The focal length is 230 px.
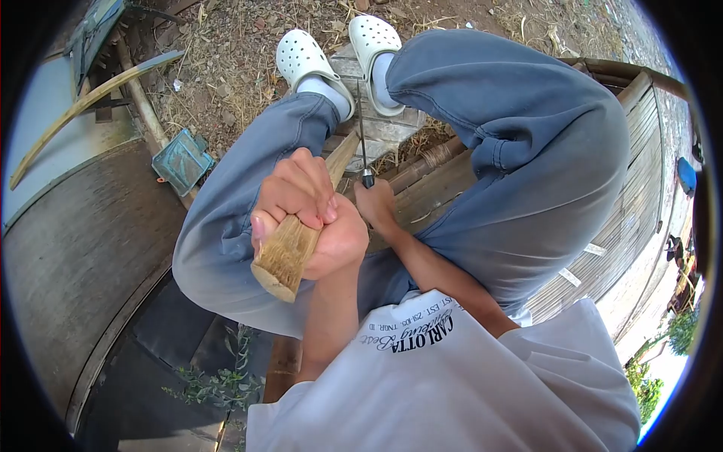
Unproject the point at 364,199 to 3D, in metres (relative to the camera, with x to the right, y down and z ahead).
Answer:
(0.012, -0.041, 0.410)

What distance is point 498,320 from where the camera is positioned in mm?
231

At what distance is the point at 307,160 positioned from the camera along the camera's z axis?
0.477ft

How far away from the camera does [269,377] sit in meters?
0.405

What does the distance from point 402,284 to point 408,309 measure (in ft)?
0.243

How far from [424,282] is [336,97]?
1.341 feet

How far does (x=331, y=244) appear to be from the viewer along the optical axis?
0.454 feet

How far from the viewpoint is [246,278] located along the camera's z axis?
272mm

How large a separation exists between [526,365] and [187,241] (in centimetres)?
39.4

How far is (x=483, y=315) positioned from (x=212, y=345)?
107.9cm

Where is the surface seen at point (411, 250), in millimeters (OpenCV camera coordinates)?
(82, 43, 353)

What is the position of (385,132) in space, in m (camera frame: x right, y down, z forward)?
(0.066, -0.221, 0.534)

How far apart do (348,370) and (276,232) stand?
0.200m

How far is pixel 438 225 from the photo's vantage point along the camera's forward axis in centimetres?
32.2

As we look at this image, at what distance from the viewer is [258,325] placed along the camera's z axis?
0.306 metres

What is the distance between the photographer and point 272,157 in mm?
347

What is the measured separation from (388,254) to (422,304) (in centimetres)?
12.2

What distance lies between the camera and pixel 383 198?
407mm
